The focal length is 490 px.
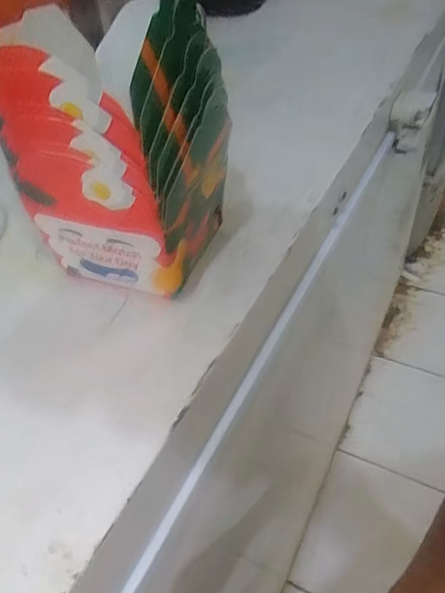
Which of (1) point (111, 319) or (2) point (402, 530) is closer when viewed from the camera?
(1) point (111, 319)

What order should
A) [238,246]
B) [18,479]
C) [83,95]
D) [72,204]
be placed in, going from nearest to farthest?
[83,95]
[18,479]
[72,204]
[238,246]

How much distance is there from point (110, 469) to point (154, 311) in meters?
0.113

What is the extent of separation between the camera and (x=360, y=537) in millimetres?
1021

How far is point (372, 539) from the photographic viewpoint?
3.341 feet

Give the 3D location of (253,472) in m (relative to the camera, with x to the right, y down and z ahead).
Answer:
(0.066, 0.373, 1.057)

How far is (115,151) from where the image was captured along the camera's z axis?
0.813ft

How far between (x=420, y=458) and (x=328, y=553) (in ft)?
1.049

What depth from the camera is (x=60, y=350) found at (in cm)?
32.3

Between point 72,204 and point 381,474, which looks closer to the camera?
point 72,204

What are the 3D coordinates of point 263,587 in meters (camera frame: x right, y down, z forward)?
(0.076, 0.544, 0.936)

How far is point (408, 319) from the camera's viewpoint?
138.9 cm

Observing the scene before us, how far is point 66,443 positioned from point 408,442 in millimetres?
1072

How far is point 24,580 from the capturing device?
0.733 ft

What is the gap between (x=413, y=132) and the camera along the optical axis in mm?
614

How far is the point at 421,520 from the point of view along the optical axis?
3.456 ft

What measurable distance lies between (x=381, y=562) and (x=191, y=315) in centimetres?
89.2

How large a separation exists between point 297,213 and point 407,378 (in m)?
0.988

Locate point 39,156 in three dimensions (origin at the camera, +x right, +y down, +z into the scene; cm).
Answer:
(-10.1, -7.7, 26.9)

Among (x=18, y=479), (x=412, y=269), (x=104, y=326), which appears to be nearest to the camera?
(x=18, y=479)

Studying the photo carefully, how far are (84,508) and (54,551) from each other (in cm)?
2.2

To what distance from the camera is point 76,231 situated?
1.022 ft
